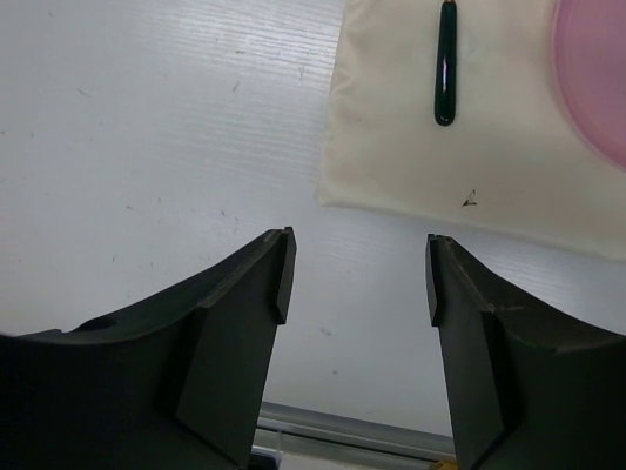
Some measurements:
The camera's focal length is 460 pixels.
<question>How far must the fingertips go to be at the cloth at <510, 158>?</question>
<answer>22.0cm away.</answer>
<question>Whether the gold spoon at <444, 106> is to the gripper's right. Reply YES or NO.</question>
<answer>YES.</answer>
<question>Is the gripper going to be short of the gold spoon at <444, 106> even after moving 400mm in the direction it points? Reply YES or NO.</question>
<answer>NO.</answer>
